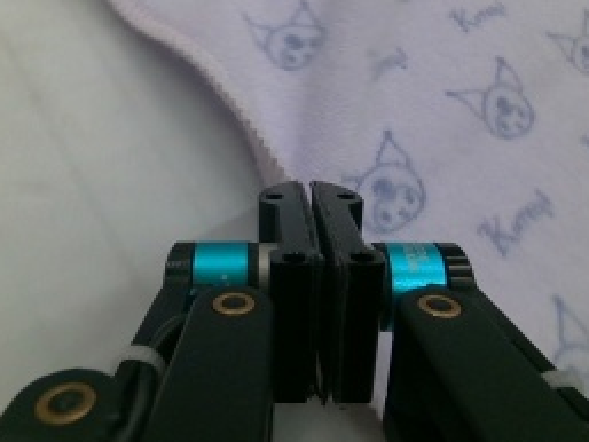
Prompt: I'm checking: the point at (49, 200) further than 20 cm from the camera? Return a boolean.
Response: false

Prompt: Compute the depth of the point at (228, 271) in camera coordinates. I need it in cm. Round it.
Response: 8

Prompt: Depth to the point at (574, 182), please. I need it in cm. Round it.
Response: 15

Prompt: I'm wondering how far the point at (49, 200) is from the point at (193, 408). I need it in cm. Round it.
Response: 7

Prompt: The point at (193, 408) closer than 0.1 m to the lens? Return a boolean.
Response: true

